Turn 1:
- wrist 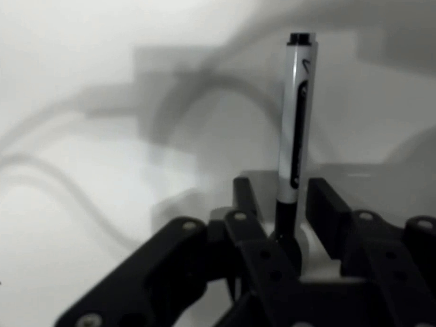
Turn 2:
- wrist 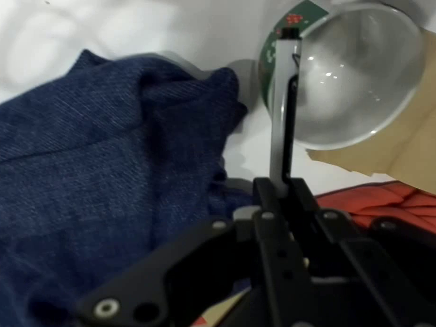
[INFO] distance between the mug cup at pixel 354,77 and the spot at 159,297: 287 millimetres
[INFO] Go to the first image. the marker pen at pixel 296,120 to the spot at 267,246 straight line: 71 millimetres
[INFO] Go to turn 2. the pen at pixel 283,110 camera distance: 157 millimetres
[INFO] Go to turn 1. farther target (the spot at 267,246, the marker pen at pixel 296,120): the marker pen at pixel 296,120
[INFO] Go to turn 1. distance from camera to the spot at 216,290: 186 millimetres
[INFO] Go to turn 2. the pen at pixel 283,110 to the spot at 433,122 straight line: 347 millimetres
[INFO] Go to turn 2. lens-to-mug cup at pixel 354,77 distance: 314 millimetres
